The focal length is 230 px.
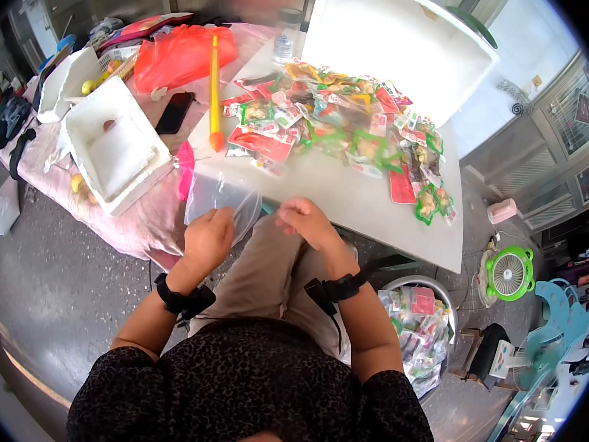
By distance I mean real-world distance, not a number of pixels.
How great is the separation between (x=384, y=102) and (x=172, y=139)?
614 mm

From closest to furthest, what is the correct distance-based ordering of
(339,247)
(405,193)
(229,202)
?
(339,247) < (229,202) < (405,193)

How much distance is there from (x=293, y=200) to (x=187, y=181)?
0.244 meters

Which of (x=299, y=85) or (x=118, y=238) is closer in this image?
(x=118, y=238)

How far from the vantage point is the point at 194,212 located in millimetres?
444

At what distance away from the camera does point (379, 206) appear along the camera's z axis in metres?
0.511

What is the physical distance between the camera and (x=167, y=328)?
0.290 meters

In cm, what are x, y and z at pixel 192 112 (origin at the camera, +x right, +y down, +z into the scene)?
(-29.5, -32.1, 55.6)

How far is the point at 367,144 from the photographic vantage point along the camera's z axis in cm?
51.2

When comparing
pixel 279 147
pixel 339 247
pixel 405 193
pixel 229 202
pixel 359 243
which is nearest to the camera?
pixel 339 247

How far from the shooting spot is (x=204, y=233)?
30.8 cm

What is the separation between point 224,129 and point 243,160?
9.8 cm

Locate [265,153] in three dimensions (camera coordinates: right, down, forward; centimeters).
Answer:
(-6.3, -14.8, 47.8)

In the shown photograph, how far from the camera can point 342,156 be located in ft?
1.640

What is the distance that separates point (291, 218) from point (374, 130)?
33.9 cm

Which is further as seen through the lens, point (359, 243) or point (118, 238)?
point (359, 243)

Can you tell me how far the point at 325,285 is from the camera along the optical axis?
0.368 meters

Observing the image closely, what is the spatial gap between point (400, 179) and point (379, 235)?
0.543ft

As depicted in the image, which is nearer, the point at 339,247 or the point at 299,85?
the point at 339,247

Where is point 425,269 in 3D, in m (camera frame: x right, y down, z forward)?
(0.708, 0.257, 1.042)

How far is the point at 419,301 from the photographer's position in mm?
756

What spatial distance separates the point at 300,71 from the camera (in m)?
0.553

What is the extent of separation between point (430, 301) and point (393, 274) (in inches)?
9.35
